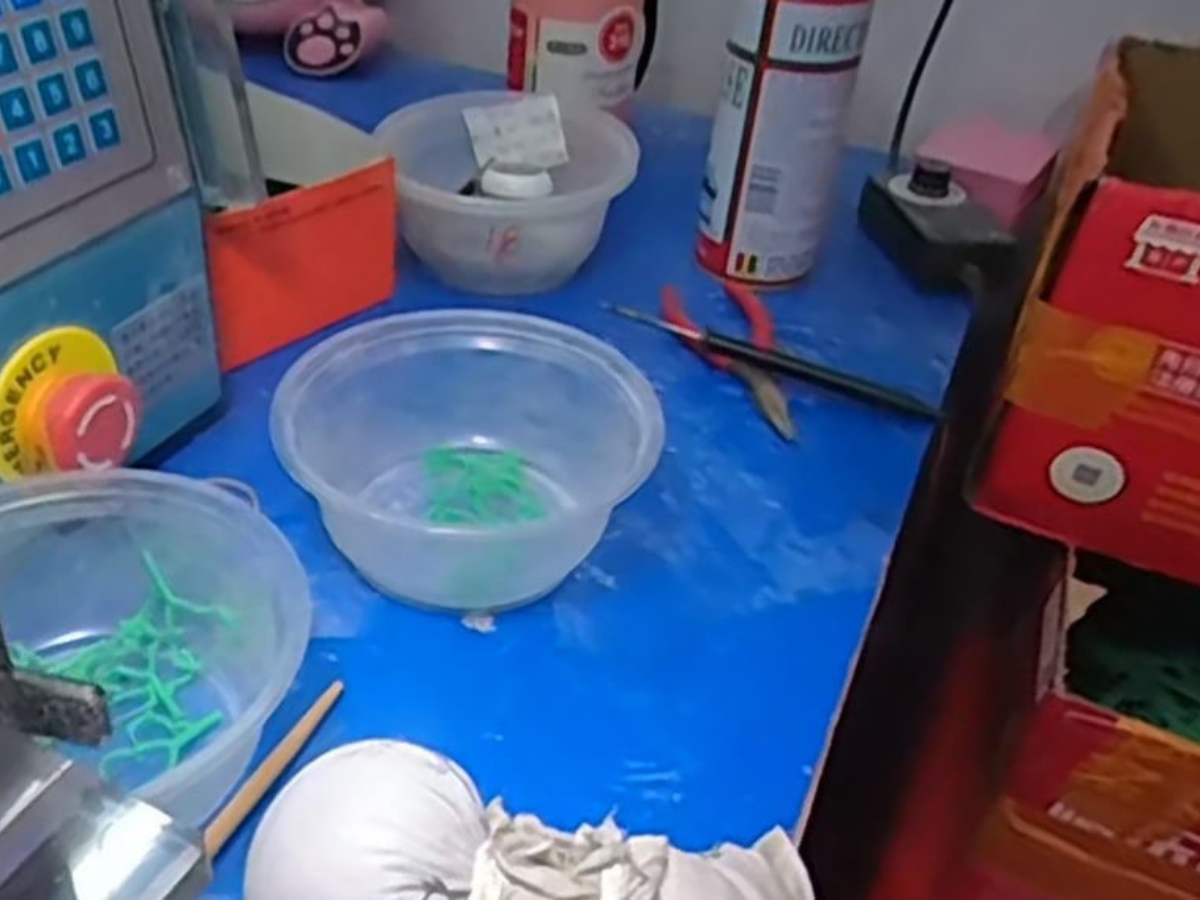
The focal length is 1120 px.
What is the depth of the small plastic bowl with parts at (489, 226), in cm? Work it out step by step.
Endpoints: (376, 145), (640, 147)
Actual size ≈ 13.9 cm
Apparent size = √((640 - 376)² + (147 - 145)²) = 264 px
Depth = focal length · actual size / apparent size = 1120 · 13.9 / 264 = 59.0 cm
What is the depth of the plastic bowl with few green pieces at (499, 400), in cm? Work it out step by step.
Endpoints: (271, 438), (666, 438)
Actual size ≈ 14.9 cm
Apparent size = 666 - 271 = 395 px
Depth = focal length · actual size / apparent size = 1120 · 14.9 / 395 = 42.2 cm
